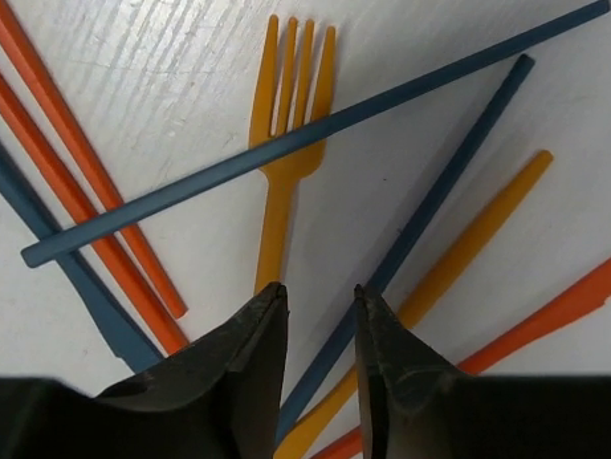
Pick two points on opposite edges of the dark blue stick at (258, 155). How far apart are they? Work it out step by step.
Physical size ≈ 19.5 cm
Endpoints: (25, 259), (609, 1)
Size in pixels = √((609 - 25)² + (259 - 1)²) = 638 px
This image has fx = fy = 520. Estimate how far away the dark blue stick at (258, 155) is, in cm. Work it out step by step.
Distance = focal length × physical size / size in pixels = 520 × 19.5 / 638 = 15.9 cm
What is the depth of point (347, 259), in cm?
17.7
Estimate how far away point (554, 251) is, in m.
0.180
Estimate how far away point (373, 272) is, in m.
0.180
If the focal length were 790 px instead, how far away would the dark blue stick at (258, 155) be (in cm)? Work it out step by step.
Distance = focal length × physical size / size in pixels = 790 × 19.5 / 638 = 24.1 cm
